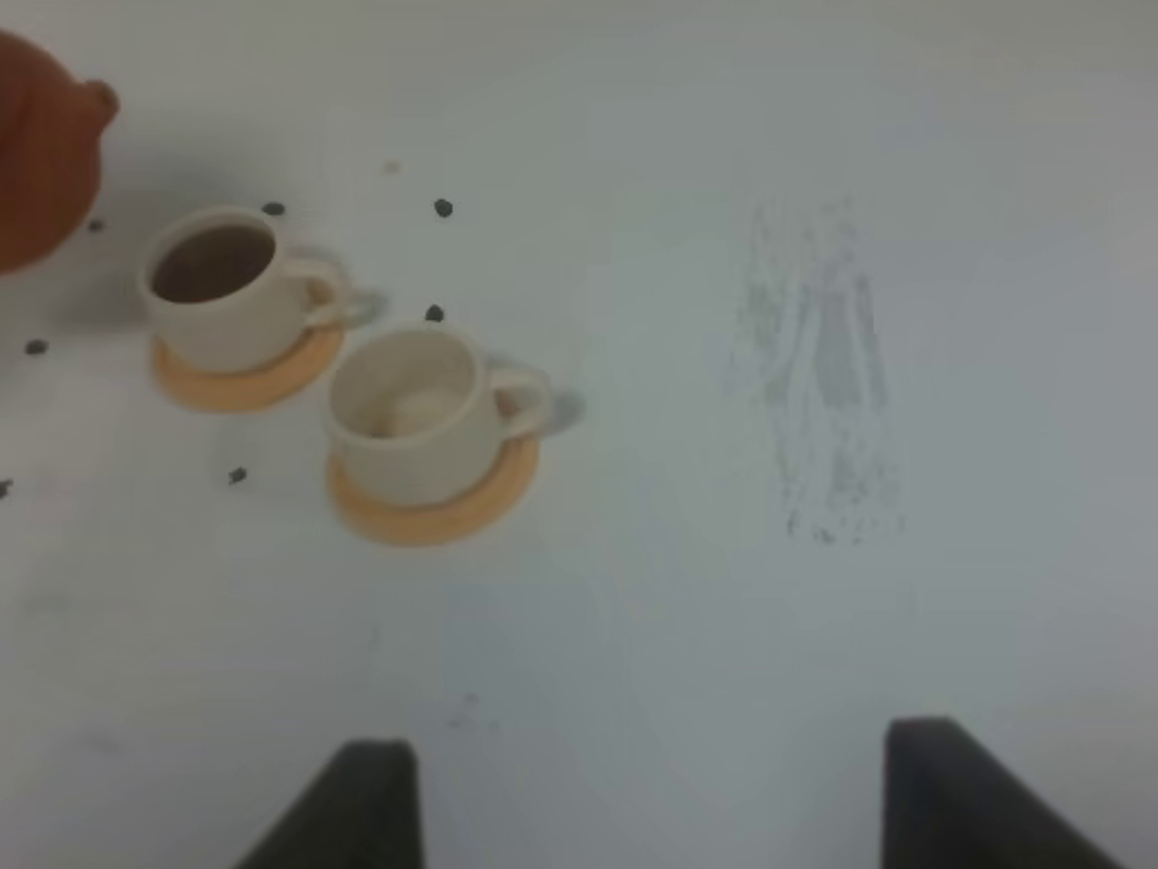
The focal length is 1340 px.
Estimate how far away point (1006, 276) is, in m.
0.491
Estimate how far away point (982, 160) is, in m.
0.536
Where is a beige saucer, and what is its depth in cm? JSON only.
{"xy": [251, 390], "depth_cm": 49.7}
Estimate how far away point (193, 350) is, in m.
0.484
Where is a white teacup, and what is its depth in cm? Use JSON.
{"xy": [440, 446], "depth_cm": 42.7}
